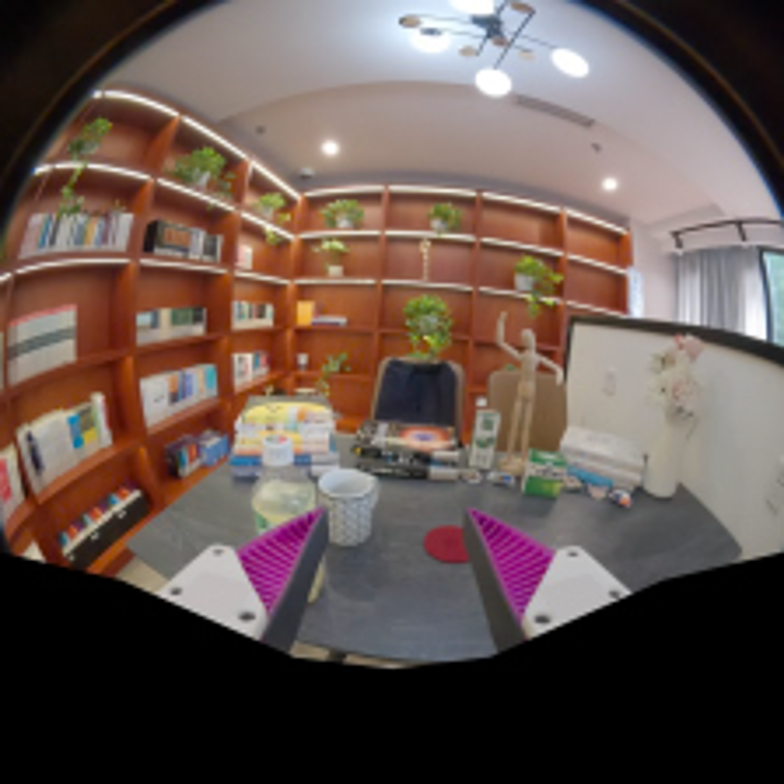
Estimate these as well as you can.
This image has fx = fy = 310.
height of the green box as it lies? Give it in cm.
Roughly 7.6 cm

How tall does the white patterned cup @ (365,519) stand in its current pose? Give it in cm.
Roughly 9.4 cm

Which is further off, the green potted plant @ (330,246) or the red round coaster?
The green potted plant

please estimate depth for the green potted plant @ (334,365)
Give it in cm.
Roughly 277.5 cm

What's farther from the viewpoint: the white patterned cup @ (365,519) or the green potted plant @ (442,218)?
The green potted plant

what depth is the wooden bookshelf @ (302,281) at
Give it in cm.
Roughly 263.9 cm

